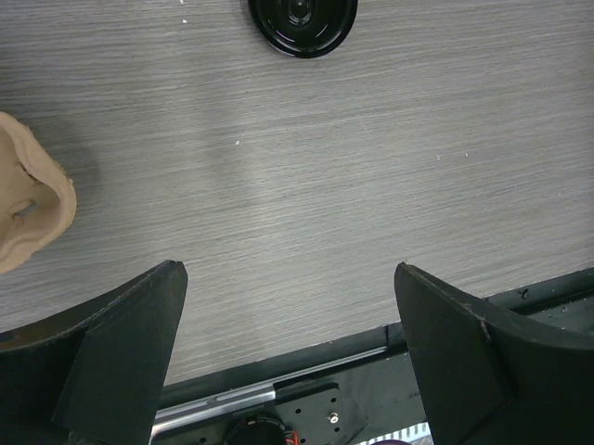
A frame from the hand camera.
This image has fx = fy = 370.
Prompt: Which is the far one, the spot at x=110, y=318 or the round black plastic lid at x=303, y=22?
Response: The round black plastic lid at x=303, y=22

Prompt: The spot at x=154, y=272 vs the spot at x=513, y=310, which is nearer the lens?
Response: The spot at x=154, y=272

Prompt: Quick one: depth of the spot at x=83, y=84? Use m.
Response: 0.277 meters

Prompt: How far does the spot at x=273, y=320 lie from the point of view of this shot? Use m.
Response: 0.365 meters

Prompt: Work out how far the spot at x=366, y=298 is from the camera's viewpoint. Use m.
Response: 0.388 meters

Prompt: what depth is the spot at x=339, y=380 at
Use m.
Response: 0.402 meters

